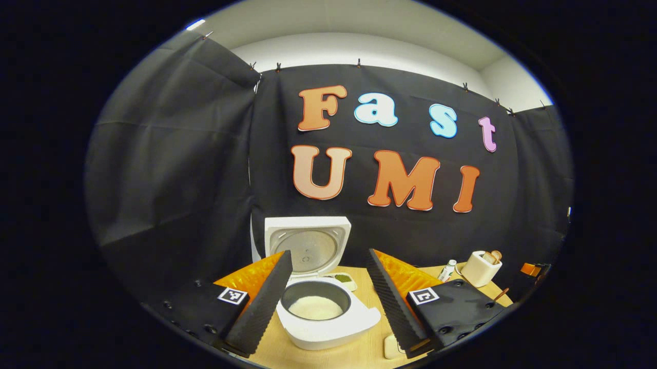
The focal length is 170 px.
> camera to the point at (328, 128) distance pls
(in centimetres) Number only.
81.0
> Between the point at (332, 137) and the point at (328, 128), what's the distance? (in centimetres) Number only.
6.1
> The point at (237, 126) is how far from the point at (206, 150)? (in centimetres) Number only.
26.7
> depth from camera for the point at (232, 280)
(in centimetres) Number only.
8.2
